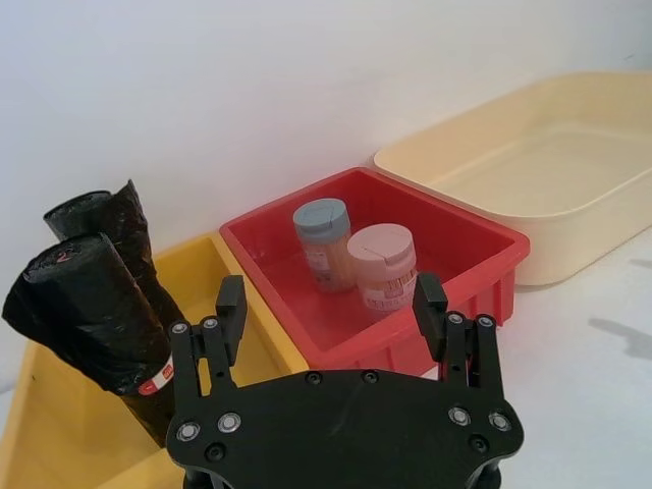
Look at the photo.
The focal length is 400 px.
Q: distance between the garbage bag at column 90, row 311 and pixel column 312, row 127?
roughly 31.4 cm

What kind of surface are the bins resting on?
They are resting on a plain white surface next to a white wall.

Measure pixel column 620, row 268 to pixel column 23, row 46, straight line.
roughly 51.4 cm

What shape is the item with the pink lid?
It is a short, round cylinder.

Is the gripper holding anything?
No, the gripper's fingers are open with nothing between them.

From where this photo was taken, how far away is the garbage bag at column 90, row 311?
roughly 20.2 cm

